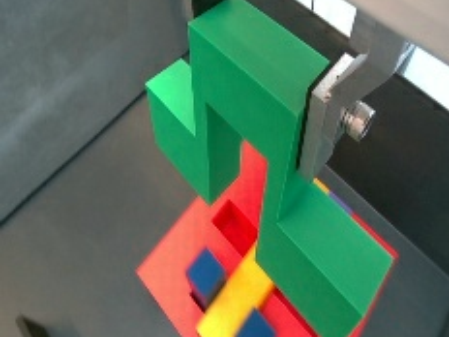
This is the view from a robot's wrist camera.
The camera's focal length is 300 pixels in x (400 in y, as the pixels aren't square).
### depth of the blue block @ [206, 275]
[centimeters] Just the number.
30.9

